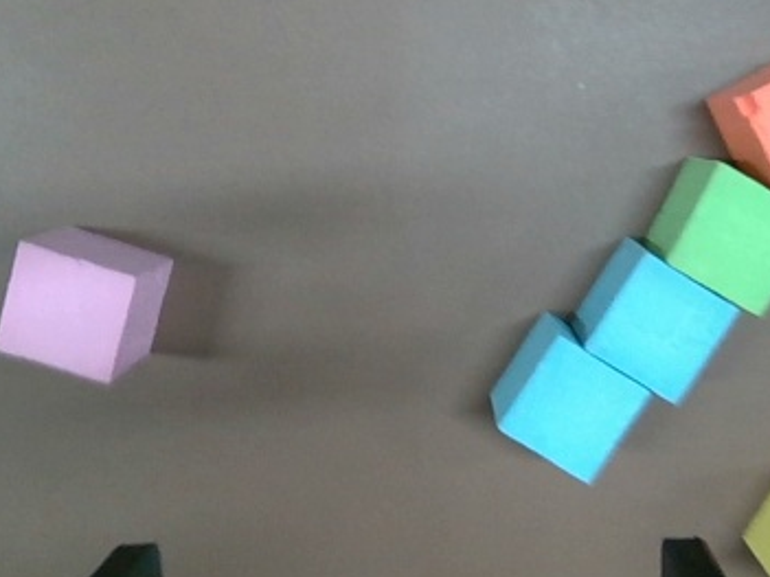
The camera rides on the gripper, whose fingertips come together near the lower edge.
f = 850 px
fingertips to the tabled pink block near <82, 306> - 13 inches.
